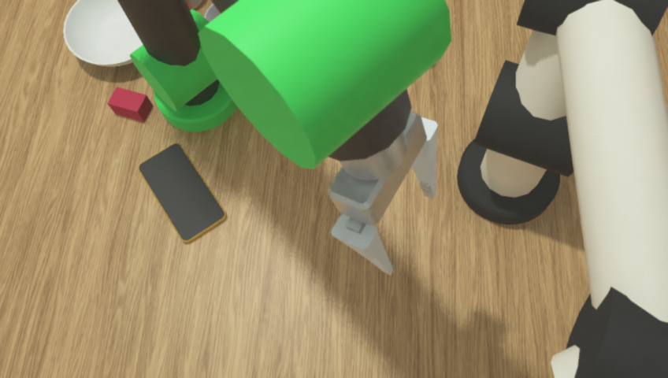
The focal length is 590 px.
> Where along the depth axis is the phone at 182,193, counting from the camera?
Roughly 88 cm.
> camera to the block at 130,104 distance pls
Roughly 92 cm.
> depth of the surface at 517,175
Roughly 75 cm.
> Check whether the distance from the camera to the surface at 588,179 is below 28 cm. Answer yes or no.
No.
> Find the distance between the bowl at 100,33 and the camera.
Roughly 101 cm.
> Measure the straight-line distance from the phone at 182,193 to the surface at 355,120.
Roughly 60 cm.
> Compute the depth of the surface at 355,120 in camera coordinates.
Roughly 33 cm.
